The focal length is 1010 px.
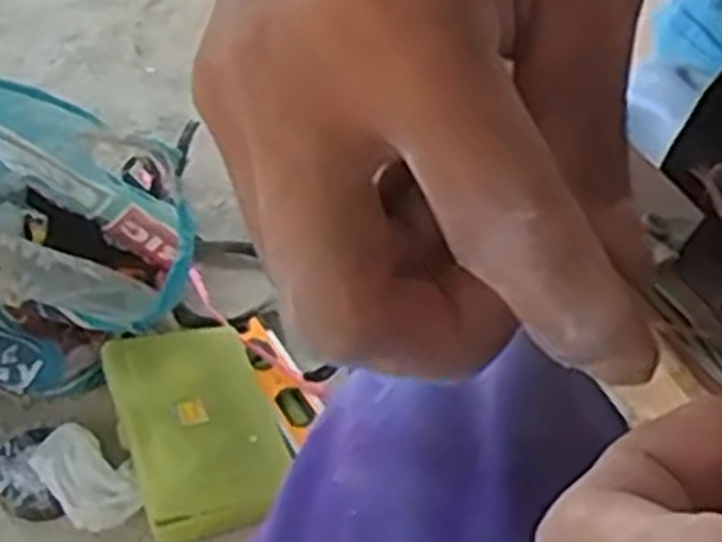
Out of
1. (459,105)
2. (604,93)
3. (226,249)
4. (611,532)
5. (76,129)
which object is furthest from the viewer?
(226,249)

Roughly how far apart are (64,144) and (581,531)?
61.1 centimetres

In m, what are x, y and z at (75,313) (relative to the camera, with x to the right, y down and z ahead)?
(-0.191, 0.028, 0.663)

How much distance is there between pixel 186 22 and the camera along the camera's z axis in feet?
4.172

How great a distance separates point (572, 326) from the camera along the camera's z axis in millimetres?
166

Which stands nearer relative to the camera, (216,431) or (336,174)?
(336,174)

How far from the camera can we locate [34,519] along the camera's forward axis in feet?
2.367

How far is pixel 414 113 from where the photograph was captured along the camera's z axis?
15.6 centimetres

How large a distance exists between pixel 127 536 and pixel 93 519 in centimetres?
3.8

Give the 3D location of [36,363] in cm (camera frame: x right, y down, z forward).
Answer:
(-25.4, 7.2, 77.2)

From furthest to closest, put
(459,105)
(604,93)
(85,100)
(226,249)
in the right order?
(85,100), (226,249), (604,93), (459,105)

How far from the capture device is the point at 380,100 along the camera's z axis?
15.7 cm

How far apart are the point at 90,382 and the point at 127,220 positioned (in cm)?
14.9

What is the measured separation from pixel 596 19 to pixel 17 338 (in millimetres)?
642

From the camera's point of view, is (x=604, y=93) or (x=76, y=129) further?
(x=76, y=129)

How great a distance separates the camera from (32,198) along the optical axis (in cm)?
82.3

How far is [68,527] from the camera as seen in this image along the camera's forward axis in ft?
2.368

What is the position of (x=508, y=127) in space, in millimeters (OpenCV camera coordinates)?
(22, -21, 156)

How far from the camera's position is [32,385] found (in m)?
0.789

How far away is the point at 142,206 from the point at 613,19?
571 millimetres

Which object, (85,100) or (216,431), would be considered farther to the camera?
(85,100)

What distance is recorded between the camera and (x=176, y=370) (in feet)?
2.560

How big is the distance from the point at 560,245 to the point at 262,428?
613 mm
